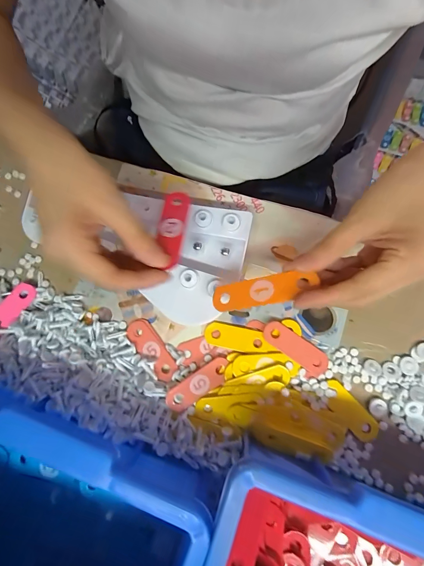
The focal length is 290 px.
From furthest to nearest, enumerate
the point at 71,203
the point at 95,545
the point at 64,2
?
the point at 64,2
the point at 95,545
the point at 71,203

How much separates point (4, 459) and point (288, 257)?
0.338m

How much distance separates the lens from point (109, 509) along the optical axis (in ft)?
0.849

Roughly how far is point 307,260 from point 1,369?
28.6cm

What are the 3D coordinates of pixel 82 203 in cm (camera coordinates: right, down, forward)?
(-7.9, -4.8, 17.5)

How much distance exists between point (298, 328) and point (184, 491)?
175 millimetres

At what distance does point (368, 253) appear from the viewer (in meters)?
0.218

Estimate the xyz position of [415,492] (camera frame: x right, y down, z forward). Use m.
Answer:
(0.181, 0.186, 0.254)

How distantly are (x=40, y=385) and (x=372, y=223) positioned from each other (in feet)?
1.010

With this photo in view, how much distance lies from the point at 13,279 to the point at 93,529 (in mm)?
258

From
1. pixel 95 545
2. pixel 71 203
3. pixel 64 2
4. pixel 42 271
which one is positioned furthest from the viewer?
pixel 64 2

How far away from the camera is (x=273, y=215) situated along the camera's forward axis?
0.307 metres

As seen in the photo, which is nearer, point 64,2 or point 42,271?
point 42,271

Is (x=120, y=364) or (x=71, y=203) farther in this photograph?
(x=120, y=364)

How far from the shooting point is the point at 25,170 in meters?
0.334

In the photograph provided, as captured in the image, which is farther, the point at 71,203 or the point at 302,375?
the point at 302,375

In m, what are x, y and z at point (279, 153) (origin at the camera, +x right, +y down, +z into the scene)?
(0.079, -0.151, 0.333)

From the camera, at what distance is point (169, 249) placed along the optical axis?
219 mm

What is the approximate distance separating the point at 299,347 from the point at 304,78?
0.230 metres

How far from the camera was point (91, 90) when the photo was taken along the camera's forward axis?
0.560 meters

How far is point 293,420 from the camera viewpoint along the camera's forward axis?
0.847 ft

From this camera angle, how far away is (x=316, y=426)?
26.0cm

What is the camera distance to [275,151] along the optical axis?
0.330m
